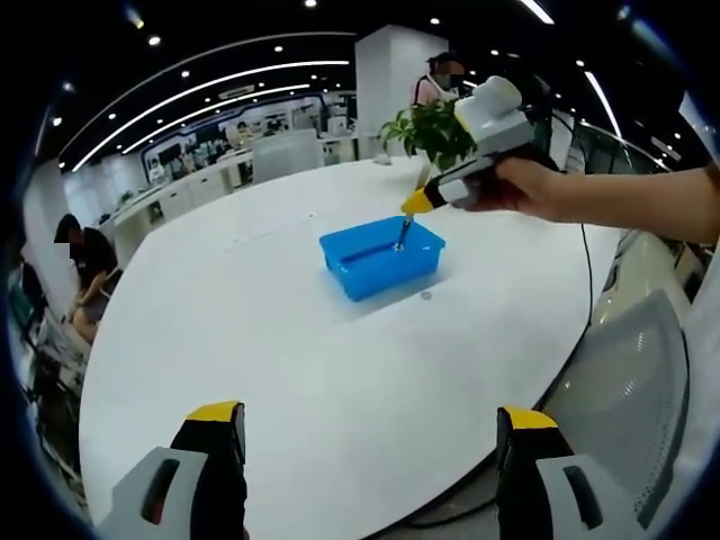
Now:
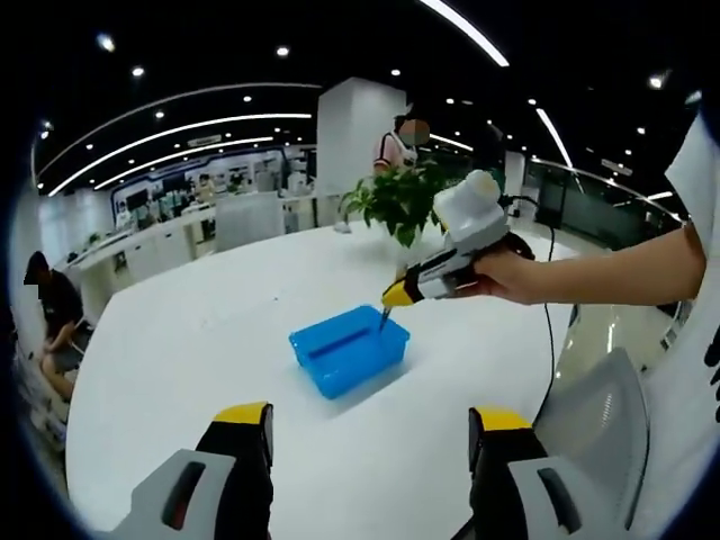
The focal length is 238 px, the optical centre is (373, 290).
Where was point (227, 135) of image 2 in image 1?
[261, 85]
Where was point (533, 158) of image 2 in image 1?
[583, 121]
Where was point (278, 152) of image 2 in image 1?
[316, 98]
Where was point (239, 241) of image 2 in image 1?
[277, 177]
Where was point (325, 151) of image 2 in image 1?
[365, 95]
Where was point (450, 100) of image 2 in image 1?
[495, 52]
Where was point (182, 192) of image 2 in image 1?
[217, 142]
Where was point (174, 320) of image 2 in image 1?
[207, 242]
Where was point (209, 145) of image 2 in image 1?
[242, 96]
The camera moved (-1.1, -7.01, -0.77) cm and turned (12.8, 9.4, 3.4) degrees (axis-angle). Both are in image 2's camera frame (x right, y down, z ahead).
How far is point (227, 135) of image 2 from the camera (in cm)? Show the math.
In image 1: (261, 85)
Lens distortion: too large to triangulate
Estimated depth ≈ 362.1 cm
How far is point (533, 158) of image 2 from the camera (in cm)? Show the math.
In image 1: (583, 121)
Lens distortion: too large to triangulate
Estimated depth ≈ 389.8 cm
